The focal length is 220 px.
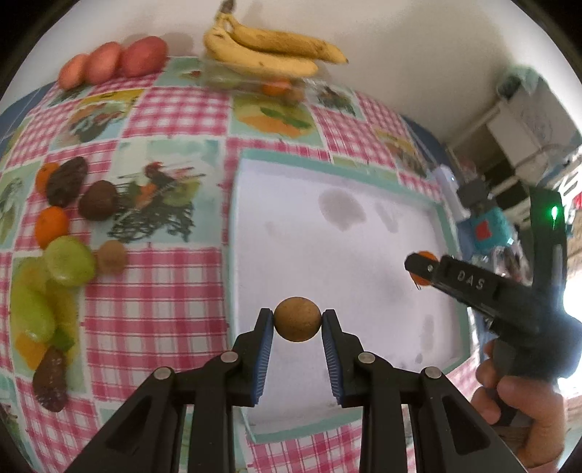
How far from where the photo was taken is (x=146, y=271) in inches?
5.76

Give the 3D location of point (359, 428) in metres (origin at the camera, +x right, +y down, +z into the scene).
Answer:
(0.063, 0.167, 0.162)

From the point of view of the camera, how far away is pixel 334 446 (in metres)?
0.148

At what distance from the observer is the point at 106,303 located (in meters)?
0.125

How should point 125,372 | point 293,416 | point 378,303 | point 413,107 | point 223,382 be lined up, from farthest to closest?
1. point 413,107
2. point 378,303
3. point 293,416
4. point 125,372
5. point 223,382

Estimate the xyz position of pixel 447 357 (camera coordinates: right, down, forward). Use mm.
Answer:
(212, 141, 234)

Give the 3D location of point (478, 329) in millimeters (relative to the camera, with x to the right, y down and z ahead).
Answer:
(330, 132, 284)

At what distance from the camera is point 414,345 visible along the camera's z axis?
21.6 centimetres

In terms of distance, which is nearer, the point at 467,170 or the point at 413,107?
the point at 413,107

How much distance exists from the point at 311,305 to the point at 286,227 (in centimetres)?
10.0

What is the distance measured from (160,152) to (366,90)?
44.5cm

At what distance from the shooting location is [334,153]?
0.255 m

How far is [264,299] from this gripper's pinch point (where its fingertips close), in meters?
0.048

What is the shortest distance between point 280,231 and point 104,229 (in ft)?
0.530

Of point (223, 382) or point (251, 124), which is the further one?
point (251, 124)

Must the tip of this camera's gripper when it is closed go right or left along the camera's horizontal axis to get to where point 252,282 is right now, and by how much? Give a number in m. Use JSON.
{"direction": "left", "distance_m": 0.033}

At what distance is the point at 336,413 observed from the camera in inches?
6.20

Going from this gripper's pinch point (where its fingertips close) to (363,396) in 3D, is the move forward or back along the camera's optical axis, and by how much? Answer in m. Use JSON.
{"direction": "back", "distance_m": 0.070}

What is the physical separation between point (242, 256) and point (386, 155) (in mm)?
275

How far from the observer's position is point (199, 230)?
17.3 centimetres

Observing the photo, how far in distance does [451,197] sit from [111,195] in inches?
19.80

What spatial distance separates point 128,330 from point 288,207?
0.177 metres

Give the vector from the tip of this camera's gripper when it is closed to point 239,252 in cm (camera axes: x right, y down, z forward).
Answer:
(-4.4, -3.8, 4.7)

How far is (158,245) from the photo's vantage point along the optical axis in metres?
0.156

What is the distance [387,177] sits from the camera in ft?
0.926

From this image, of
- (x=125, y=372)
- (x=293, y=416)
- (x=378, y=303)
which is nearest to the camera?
(x=125, y=372)
